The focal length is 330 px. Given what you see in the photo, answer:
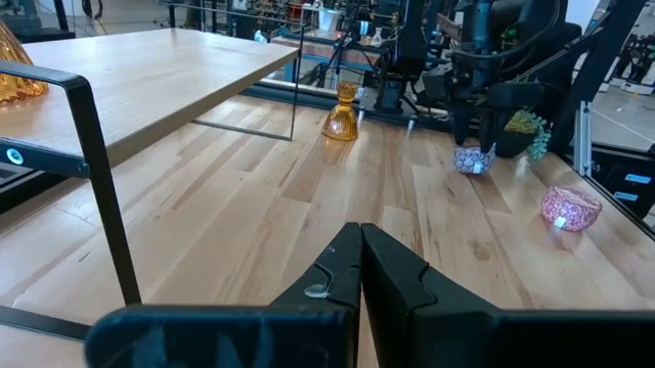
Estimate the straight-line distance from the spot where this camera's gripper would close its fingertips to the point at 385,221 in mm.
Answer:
312

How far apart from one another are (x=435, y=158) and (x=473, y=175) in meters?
0.075

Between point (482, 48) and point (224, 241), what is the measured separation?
1.337 feet

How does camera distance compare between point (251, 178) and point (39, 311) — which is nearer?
point (39, 311)

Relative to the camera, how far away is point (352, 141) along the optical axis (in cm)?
63.0

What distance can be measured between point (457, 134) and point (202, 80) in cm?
40.5

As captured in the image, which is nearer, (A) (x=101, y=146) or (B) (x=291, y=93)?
(A) (x=101, y=146)

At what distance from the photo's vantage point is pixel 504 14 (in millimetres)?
402

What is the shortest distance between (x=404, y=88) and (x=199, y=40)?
1.396ft

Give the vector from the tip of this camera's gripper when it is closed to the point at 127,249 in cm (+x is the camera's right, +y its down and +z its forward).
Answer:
(-12.2, 1.5, 7.2)

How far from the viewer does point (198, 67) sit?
327 millimetres

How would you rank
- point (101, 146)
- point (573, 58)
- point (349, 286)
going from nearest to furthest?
point (349, 286) < point (101, 146) < point (573, 58)

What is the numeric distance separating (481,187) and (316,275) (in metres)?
0.530

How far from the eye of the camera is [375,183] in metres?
0.497

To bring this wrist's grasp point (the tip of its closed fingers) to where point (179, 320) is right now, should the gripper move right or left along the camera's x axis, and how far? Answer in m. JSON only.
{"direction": "left", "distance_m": 0.026}

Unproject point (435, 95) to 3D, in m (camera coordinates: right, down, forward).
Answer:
(0.150, -0.131, 0.471)

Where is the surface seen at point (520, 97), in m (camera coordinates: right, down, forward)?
(0.243, -0.115, 0.421)

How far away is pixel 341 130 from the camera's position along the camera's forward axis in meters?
0.625

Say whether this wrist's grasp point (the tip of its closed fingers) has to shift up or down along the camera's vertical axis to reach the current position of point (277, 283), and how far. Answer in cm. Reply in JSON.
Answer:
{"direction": "down", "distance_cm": 7.1}

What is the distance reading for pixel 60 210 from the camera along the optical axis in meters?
0.351

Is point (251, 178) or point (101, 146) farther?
point (251, 178)

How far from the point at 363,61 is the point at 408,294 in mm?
1887

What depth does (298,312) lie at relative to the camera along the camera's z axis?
36 millimetres

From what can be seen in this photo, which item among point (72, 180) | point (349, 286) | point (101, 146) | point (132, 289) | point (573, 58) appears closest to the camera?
point (349, 286)

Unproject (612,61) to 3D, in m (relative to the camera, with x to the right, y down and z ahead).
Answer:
(0.547, -0.244, 0.636)

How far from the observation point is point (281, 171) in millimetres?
489

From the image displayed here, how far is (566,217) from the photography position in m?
0.445
